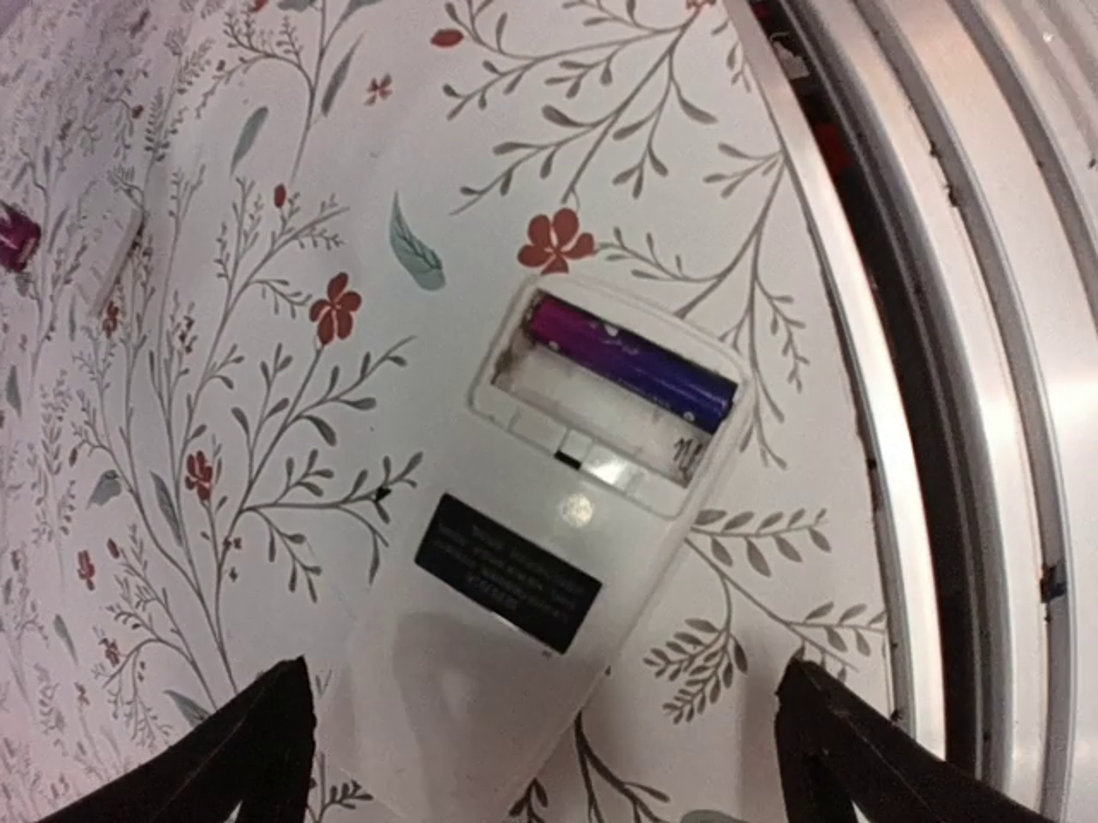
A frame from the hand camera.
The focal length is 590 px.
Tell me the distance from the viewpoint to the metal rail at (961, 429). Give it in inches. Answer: 4.1 in
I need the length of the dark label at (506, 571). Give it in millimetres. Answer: 37 mm
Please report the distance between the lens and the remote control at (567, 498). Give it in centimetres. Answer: 11.0 cm
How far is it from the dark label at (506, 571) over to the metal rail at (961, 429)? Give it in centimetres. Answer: 10.2 cm
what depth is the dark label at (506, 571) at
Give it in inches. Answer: 4.4 in
